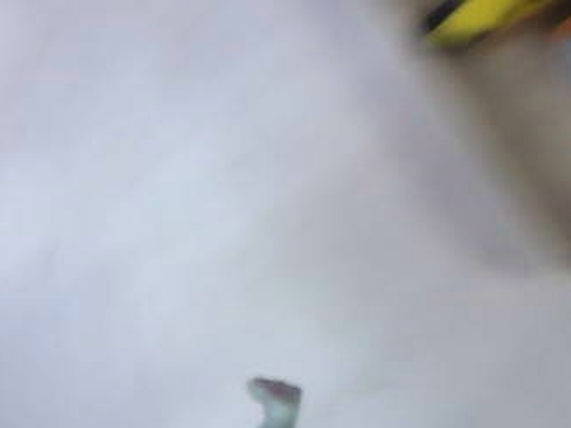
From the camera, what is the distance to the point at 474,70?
32.4cm

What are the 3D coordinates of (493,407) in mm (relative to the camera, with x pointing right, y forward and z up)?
(78, 290, -73)

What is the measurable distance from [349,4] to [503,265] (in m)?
0.129

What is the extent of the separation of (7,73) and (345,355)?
0.180 metres

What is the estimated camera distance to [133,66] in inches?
13.39

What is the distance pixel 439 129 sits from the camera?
0.321m

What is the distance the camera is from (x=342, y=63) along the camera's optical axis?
0.332 meters

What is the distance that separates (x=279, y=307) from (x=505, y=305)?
88mm

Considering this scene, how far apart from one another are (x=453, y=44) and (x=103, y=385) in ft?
0.632

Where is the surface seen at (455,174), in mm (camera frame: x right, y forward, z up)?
(68, 315, 16)

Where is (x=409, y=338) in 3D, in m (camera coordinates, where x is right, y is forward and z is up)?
(0.048, 0.300, -0.048)

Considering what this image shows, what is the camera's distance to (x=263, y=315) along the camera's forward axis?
0.308 metres

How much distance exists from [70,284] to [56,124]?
6.6cm

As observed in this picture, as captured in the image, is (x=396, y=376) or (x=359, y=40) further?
(x=359, y=40)

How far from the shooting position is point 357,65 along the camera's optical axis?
33.1 cm

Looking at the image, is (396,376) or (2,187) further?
(2,187)

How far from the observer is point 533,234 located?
30.5 centimetres

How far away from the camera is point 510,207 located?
309mm

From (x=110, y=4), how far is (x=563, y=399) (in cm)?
24.5

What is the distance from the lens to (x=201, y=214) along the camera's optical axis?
32.1cm
